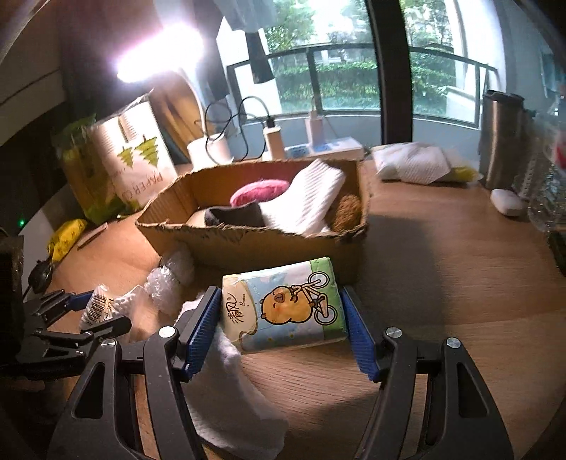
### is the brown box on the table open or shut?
It's open at the top, with several things inside.

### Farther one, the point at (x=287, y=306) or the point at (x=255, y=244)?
point at (x=255, y=244)

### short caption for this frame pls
Gripper holding a cartoon-printed roll over a cluttered table

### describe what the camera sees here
A gripper holds a rolled item with a cartoon animal and bicycle print above a wooden table, with an open box of soft items behind it and a bright lamp and windows in the background.

